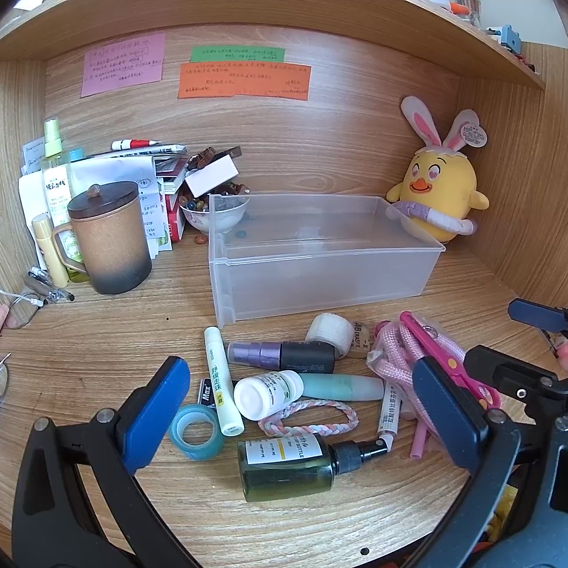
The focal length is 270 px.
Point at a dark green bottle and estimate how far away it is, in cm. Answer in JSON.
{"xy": [278, 468], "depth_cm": 11.9}
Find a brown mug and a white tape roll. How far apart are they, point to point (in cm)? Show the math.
Brown mug: pixel (105, 221), depth ~ 21.3 cm
White tape roll: pixel (329, 328), depth ~ 21.5 cm
Gap across the image ~ 24.0 cm
Depth gap = 21.5 - 21.3 = 0.2 cm
Total distance = sqrt(gap across the image**2 + depth gap**2) = sqrt(24.0**2 + 0.2**2) = 24.0 cm
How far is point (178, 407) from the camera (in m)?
0.09
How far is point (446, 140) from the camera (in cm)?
39.5
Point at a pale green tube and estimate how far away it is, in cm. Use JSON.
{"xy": [334, 387], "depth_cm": 19.8}
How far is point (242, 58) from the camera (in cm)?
29.8
